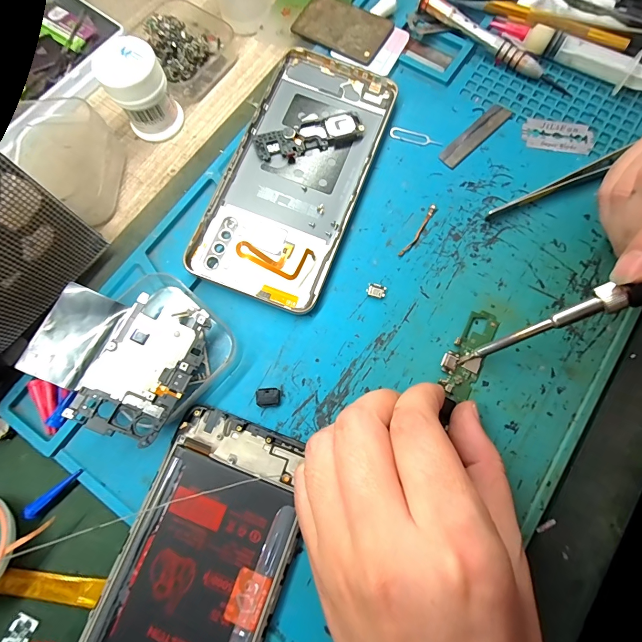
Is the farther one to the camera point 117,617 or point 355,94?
point 355,94

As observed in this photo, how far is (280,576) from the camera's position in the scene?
0.153 meters

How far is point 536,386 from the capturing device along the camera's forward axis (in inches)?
7.00

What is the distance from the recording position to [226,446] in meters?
0.170

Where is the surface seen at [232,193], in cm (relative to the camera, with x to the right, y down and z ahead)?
(-5.2, -7.4, 20.2)

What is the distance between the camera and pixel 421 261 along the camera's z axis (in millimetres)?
197

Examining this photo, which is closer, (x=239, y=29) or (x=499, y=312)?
(x=499, y=312)

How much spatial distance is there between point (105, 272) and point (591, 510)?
0.918ft

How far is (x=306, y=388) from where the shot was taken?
7.09 inches

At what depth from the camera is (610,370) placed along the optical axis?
0.178m

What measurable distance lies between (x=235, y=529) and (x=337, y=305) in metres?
0.119

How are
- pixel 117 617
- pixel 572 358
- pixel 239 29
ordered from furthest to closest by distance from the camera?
1. pixel 239 29
2. pixel 572 358
3. pixel 117 617

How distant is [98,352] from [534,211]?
24.6cm

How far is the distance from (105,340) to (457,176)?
0.703 ft

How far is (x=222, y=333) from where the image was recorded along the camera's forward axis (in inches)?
7.37

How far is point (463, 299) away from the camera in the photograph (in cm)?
19.0

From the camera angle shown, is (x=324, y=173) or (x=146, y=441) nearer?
(x=146, y=441)

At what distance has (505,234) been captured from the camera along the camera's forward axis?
0.199 metres

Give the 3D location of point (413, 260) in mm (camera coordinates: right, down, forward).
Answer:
(53, -35, 197)

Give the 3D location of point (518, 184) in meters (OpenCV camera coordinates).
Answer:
(0.118, -0.081, 0.206)

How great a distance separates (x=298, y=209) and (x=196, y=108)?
110 millimetres

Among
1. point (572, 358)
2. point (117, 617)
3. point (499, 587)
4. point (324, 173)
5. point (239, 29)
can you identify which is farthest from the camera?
point (239, 29)

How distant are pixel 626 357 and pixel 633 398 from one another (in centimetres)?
2.1
